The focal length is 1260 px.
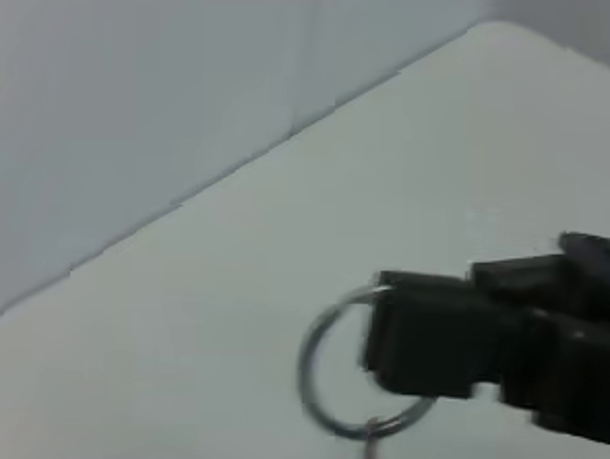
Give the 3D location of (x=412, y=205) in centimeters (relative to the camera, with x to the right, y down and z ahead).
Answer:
(5.4, -1.2, 62.9)

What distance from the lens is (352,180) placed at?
636 mm

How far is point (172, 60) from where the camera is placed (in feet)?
1.757

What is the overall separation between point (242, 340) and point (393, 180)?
146 mm

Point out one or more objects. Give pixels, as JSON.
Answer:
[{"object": "ring", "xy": [348, 366]}]

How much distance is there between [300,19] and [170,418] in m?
0.210

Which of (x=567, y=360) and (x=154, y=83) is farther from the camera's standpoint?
(x=154, y=83)

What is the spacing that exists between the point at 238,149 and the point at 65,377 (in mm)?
164

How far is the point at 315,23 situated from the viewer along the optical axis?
0.615m

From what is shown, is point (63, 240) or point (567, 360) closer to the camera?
point (567, 360)

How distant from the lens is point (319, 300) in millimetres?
563

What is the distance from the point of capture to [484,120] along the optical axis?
697 millimetres

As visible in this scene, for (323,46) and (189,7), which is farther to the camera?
(323,46)

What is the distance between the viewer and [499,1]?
2.561 feet

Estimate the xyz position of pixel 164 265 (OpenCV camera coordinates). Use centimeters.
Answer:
(-6.3, 1.6, 56.3)

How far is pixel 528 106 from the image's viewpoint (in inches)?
28.19

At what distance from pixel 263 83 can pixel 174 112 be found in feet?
0.208

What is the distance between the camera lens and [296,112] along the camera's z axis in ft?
2.120
